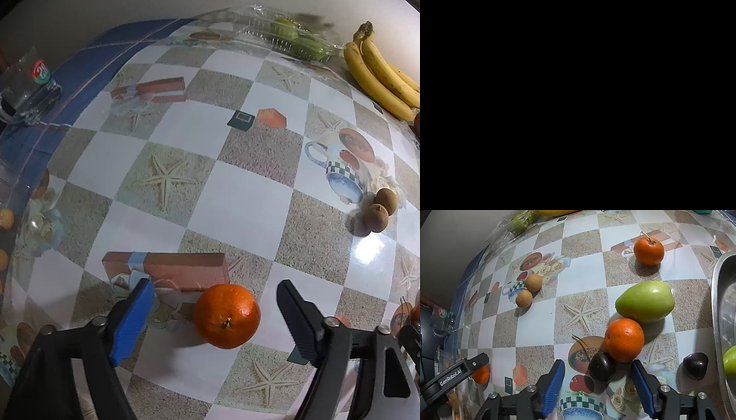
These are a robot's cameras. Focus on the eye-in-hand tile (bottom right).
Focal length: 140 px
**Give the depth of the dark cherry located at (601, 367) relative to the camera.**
11.3 centimeters.

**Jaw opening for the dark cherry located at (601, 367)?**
2.4 centimeters.

